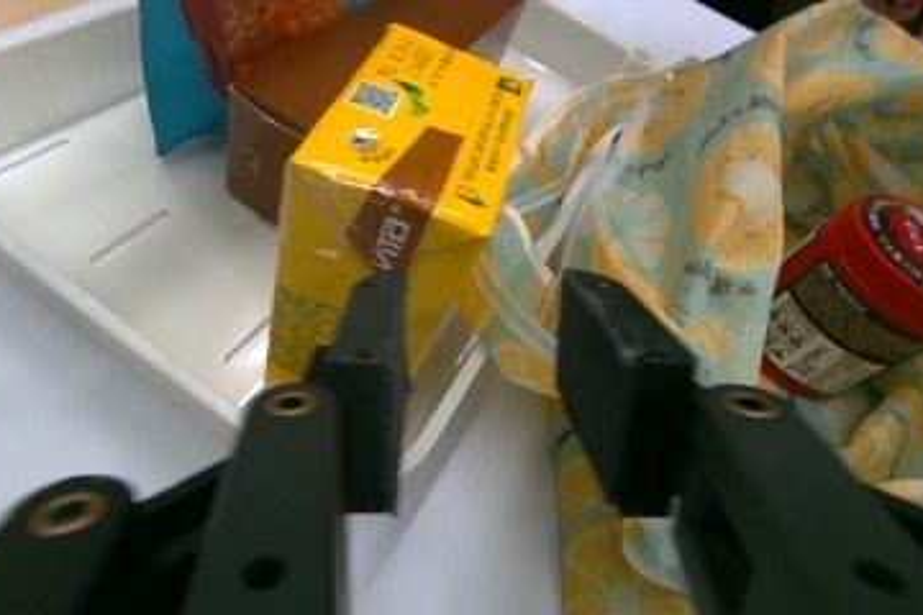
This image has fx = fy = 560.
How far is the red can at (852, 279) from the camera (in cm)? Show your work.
True span ~ 6.1 cm
Edge pixels: (826, 225), (893, 363)
Apparent span = sqrt((893 - 826)**2 + (363 - 225)**2) = 153 px
Depth = focal length * true span / apparent span = 560 * 6.1 / 153 = 22.3 cm
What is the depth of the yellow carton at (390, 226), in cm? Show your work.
True span ~ 3.9 cm
Edge pixels: (286, 182), (472, 262)
Apparent span = sqrt((472 - 286)**2 + (262 - 182)**2) = 202 px
Depth = focal length * true span / apparent span = 560 * 3.9 / 202 = 10.8 cm
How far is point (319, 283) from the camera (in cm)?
12.5
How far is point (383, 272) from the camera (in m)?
0.112
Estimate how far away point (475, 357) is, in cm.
17.6
